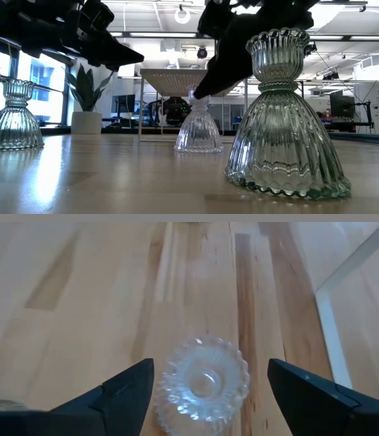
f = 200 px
**How far away from the viewer does the point at (45, 376) sit? Report lengths in millimetres.**
176

**How far from the camera would you say the point at (307, 422) is? Report lengths in millimetres.**
74

**Distance of the point at (263, 309) relative to the point at (307, 422)? Report lengths in millimetres.**
153

**Need depth of the point at (124, 409) from the camera. Report lengths in millimetres.**
70

